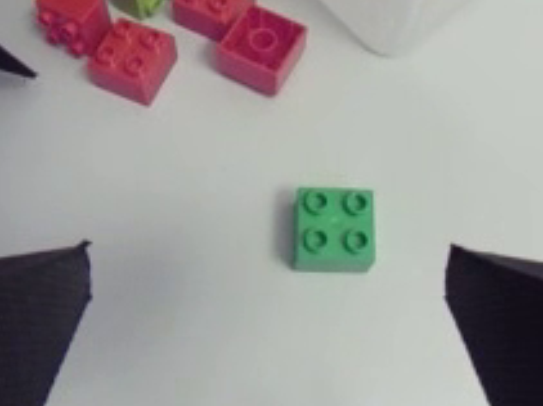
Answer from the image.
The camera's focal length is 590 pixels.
distance between the spot at pixel (73, 394) and the spot at pixel (443, 70) (centimetres): 23
distance between the spot at pixel (135, 155) and the spot at pixel (526, 235) (centimetres): 19
distance between the spot at pixel (315, 371) and the spot at pixel (369, 93) (centimetres): 13
the spot at pixel (73, 394) camera range (centimetres): 23
camera-to-spot at pixel (135, 155) distance (centimetres): 27
depth reading for the spot at pixel (369, 93) (centimetres): 28
